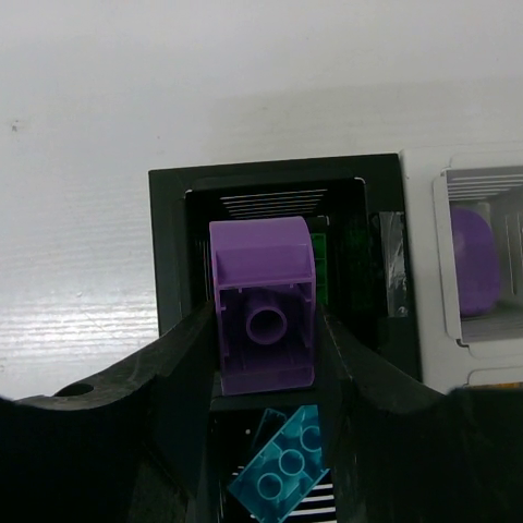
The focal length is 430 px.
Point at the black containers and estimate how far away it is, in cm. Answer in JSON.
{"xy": [169, 262], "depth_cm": 17.7}
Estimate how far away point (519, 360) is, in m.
0.178
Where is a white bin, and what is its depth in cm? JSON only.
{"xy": [436, 272], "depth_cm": 18.0}
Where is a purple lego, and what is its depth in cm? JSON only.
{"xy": [264, 311], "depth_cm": 15.2}
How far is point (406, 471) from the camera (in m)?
0.047
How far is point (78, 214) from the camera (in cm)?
30.5
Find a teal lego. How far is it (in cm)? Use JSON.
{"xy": [289, 471], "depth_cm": 21.4}
